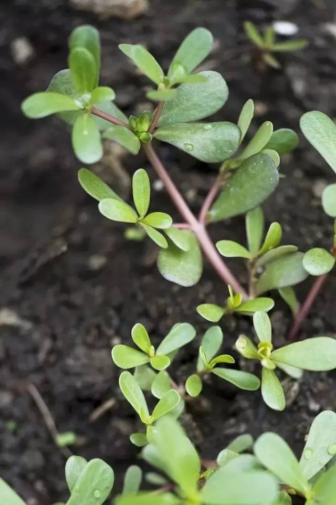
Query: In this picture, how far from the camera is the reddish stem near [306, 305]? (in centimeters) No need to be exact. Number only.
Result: 21
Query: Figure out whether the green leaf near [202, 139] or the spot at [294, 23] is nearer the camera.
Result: green leaf near [202, 139]
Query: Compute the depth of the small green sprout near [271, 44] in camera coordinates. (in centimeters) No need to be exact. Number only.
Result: 26
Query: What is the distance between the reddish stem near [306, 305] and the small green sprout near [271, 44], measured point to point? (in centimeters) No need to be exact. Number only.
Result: 10
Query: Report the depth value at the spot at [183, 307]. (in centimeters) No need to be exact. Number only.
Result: 23
